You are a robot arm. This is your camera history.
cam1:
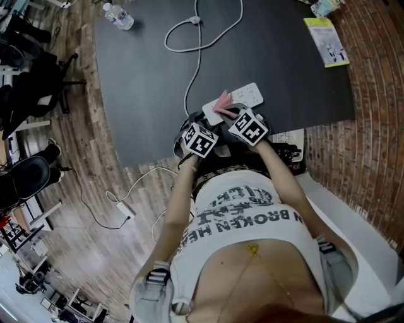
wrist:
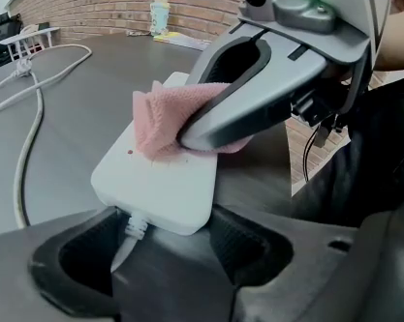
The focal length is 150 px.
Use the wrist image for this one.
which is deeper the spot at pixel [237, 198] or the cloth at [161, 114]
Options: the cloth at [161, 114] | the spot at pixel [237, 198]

the spot at pixel [237, 198]

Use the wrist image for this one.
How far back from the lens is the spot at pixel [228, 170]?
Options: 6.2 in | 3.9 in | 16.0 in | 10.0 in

6.2 in

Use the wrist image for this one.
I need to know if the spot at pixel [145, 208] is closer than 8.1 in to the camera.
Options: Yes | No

Yes

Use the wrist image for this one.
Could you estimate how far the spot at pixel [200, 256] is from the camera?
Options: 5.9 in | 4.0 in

4.0 in

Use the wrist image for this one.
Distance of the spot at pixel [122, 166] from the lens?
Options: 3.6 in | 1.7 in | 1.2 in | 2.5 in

3.6 in

